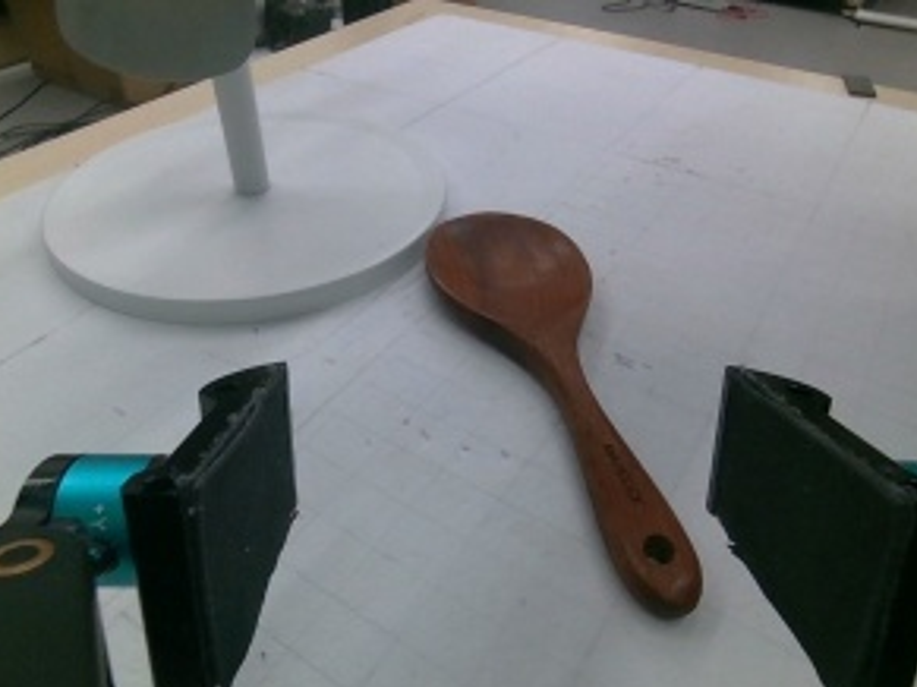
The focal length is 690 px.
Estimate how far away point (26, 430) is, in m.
0.252
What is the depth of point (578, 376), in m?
0.257
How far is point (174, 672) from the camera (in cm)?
7.5
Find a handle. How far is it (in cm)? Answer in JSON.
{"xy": [647, 546], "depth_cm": 20.8}
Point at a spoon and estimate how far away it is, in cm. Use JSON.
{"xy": [508, 272], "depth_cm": 31.9}
